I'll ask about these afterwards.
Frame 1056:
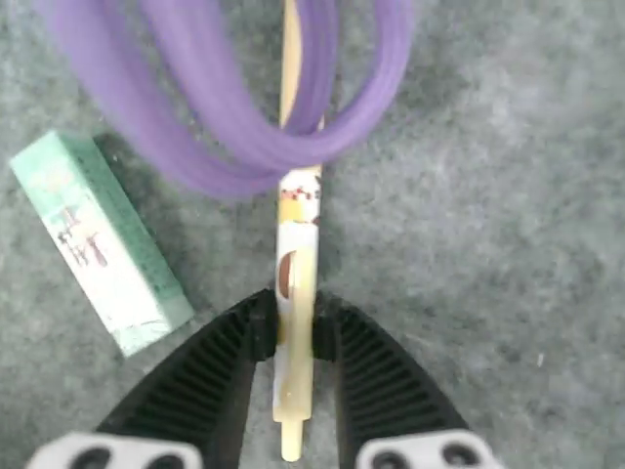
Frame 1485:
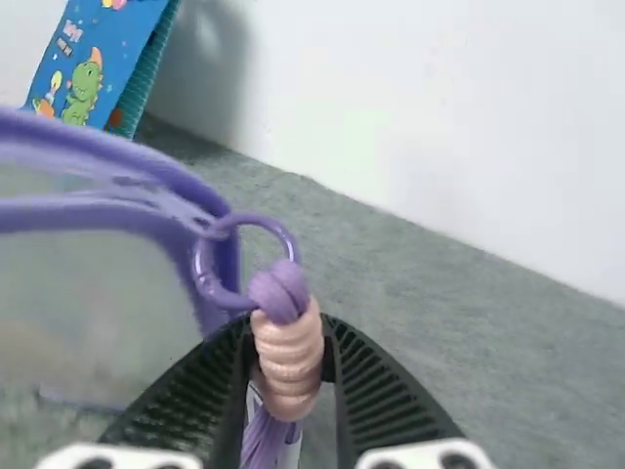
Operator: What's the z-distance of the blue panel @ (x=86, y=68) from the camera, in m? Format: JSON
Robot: {"answer_m": 0.454}
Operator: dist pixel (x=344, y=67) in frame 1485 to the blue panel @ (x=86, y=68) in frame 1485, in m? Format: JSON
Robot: {"answer_m": 0.265}
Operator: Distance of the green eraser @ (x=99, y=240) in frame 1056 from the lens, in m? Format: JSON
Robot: {"answer_m": 0.114}
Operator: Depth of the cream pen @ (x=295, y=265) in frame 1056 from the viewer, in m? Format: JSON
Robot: {"answer_m": 0.117}
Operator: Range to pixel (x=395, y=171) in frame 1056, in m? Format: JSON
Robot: {"answer_m": 0.121}
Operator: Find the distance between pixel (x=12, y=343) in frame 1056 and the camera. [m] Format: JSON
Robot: {"answer_m": 0.135}
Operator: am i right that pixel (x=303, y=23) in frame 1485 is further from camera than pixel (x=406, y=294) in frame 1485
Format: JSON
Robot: {"answer": true}
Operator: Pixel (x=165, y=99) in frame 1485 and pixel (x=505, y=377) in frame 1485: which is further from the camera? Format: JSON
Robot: {"answer": "pixel (x=165, y=99) in frame 1485"}
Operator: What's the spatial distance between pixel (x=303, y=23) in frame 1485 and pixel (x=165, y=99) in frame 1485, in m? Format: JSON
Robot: {"answer_m": 0.236}
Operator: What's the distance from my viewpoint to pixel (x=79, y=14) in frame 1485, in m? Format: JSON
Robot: {"answer_m": 0.475}
